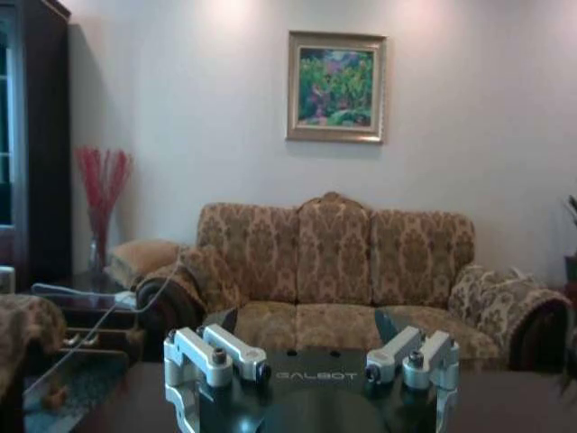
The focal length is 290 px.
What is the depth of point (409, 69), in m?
2.35
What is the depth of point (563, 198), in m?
2.35
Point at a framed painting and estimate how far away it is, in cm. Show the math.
Location: (335, 68)
Edge pixels: (289, 85), (383, 88)
Size in pixels = sqrt((383 - 289)^2 + (88 - 85)^2) = 94 px
Actual size ≈ 75.8 cm
Distance from the camera = focal length * actual size / size in pixels = 290 * 75.8 / 94 = 233.9 cm
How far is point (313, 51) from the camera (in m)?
2.34
